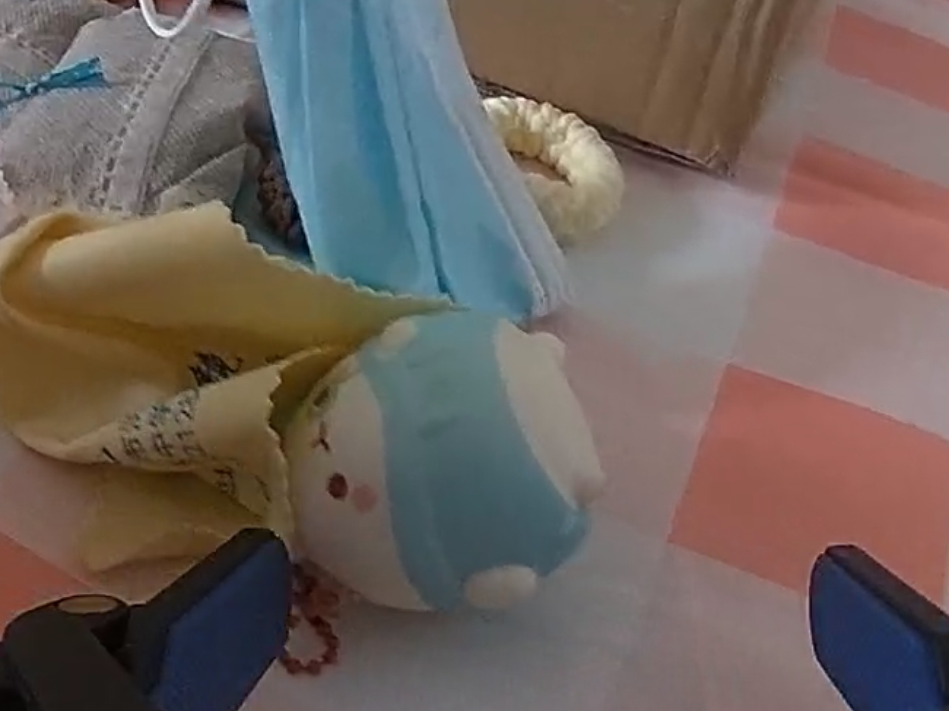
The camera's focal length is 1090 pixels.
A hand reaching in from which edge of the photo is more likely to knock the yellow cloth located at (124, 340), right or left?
Left
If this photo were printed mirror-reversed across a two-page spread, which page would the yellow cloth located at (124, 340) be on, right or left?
Right
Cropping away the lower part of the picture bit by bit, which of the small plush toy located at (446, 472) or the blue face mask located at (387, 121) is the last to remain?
The blue face mask
